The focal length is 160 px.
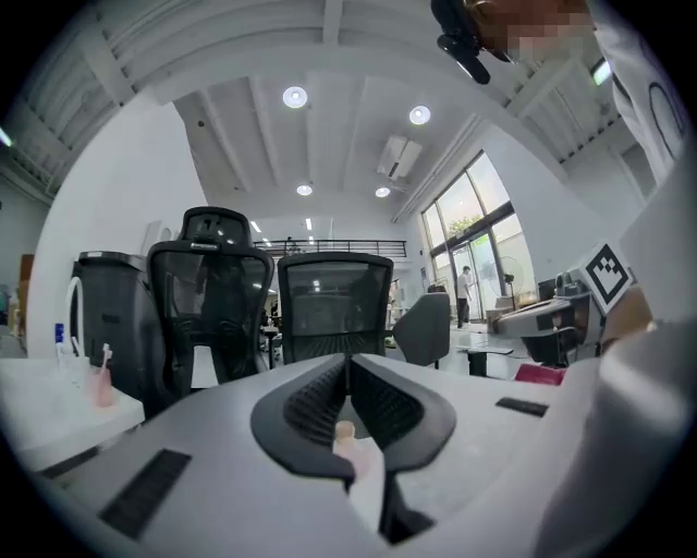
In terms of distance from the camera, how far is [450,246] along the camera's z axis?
4.881 meters

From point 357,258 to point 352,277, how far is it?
0.258 feet

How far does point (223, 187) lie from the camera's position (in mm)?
5118

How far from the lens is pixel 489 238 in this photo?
134.89 inches

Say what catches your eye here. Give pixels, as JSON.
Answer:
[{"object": "bottle", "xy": [346, 440]}]

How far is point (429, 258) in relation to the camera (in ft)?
19.188

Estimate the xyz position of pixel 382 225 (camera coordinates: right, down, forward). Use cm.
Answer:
(160.2, -221.6, 694.5)

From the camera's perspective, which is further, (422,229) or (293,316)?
(422,229)

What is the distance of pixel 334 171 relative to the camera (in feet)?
17.891

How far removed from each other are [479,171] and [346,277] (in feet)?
17.635

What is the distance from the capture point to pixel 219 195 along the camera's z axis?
5166 millimetres

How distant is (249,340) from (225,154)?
618.2cm

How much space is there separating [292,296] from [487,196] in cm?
521.4

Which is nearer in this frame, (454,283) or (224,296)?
(224,296)

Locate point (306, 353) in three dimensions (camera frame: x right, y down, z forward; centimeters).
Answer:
(-16.8, 33.2, 64.4)

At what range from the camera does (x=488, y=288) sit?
140.43 inches

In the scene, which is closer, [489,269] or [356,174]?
[489,269]

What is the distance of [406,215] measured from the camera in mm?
6722
